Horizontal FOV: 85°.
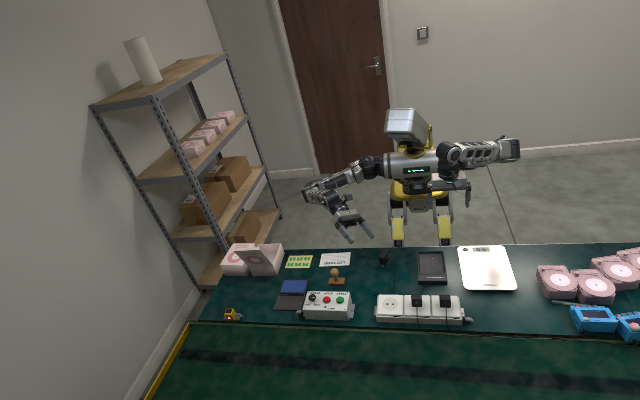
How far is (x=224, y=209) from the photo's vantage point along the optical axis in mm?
2406

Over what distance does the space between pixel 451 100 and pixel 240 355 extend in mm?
2647

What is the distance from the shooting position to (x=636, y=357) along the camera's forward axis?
935mm

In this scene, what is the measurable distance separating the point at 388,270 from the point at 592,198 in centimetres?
209.4

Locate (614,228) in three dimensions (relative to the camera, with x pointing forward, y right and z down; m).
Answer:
(2.268, 1.911, 0.185)

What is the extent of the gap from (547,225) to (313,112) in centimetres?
210.3

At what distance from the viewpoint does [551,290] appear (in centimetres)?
109.8

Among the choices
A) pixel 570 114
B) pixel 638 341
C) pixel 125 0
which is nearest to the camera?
pixel 638 341

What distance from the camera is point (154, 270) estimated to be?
2168 millimetres

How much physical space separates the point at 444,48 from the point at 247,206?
217.5cm

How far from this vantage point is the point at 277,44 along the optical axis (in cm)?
298.9

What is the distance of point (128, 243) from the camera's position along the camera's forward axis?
6.530 ft

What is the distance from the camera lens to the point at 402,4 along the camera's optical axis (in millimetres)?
2640

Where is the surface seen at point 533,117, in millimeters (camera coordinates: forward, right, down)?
(2926, 1787, -691)

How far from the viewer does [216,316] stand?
4.447ft

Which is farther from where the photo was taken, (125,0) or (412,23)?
(412,23)

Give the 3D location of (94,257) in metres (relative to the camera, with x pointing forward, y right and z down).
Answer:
(1.781, -1.149, 0.293)

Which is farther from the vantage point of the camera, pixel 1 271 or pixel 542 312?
pixel 1 271

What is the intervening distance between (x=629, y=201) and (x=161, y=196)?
125.54 inches

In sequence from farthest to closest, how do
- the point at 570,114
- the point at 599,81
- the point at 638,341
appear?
the point at 570,114, the point at 599,81, the point at 638,341

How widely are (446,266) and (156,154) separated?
1867 mm

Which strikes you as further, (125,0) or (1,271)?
(125,0)

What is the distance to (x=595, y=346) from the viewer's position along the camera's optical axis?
0.98 meters
